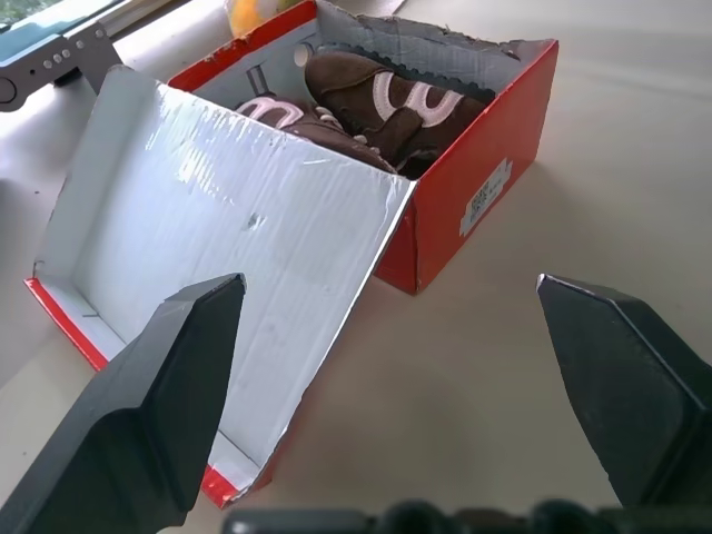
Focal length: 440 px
> Determine whether the point at [55, 272] is positioned farther from the camera than the point at [248, 161]. Answer yes or no.
Yes
> how about the point at [383, 18], is it farther than 64 centimeters from the camera
Answer yes or no.
No
> What's the as-the-crow-flies distance from the point at [383, 18] to the point at [194, 196]? A rough figure will do.
19 centimeters
> Compute the depth of the point at [194, 196] in camera coordinates. A rough figure will do.
23 centimeters
> Report the depth value at the point at [119, 359]. A rough figure will do.
7 centimeters
